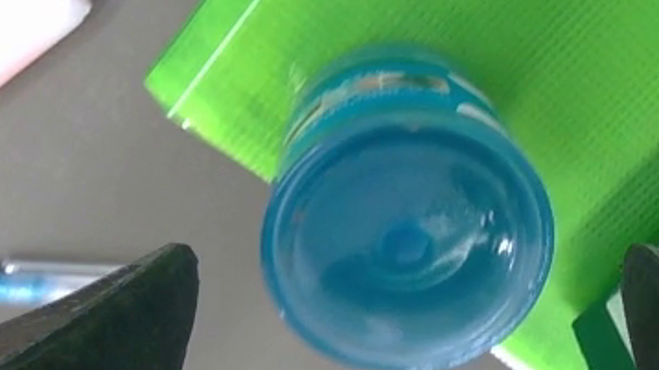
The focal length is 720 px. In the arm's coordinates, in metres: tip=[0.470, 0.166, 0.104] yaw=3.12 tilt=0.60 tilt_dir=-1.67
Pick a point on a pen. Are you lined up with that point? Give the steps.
Pen: pixel (26, 282)
Going straight down, the gripper lands at: (405, 252)
Offset right in the picture ≈ -0.120 m
Offset up in the picture ≈ -0.041 m
Picture right, in the arm's axes = (cos(yaw), sin(yaw)) = (cos(3.12), sin(3.12)) = (-1.000, 0.022)
Picture up, in the arm's axes = (-sin(yaw), cos(yaw)) = (-0.022, -1.000)
Move = offset right * picture right + offset up * picture up = -0.120 * (-1.000, 0.022) + (-0.041) * (-0.022, -1.000) = (0.121, 0.038) m
New position = tip + move = (0.470, 0.166) + (0.121, 0.038) = (0.591, 0.204) m
Distance to move = sqrt(0.121^2 + 0.038^2) = 0.127 m
Lined up (within 0.02 m)? 0.127 >= 0.02, so no
